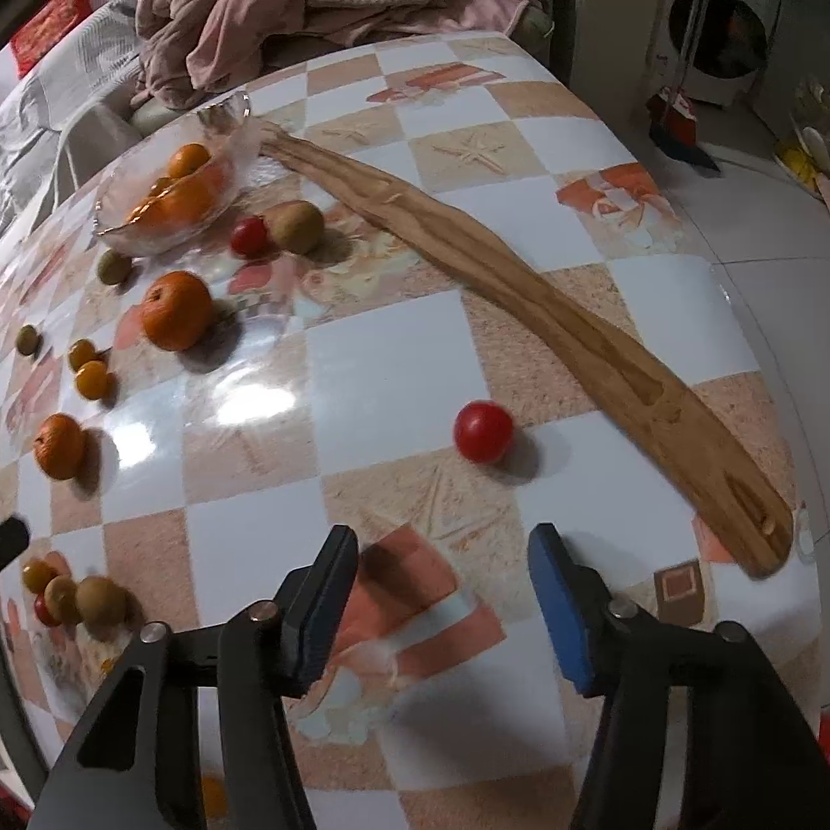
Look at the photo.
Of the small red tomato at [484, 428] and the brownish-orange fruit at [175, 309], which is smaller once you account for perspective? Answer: small red tomato
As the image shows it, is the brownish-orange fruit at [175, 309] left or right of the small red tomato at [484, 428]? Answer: left
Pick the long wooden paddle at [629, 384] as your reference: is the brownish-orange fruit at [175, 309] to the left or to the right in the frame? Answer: left
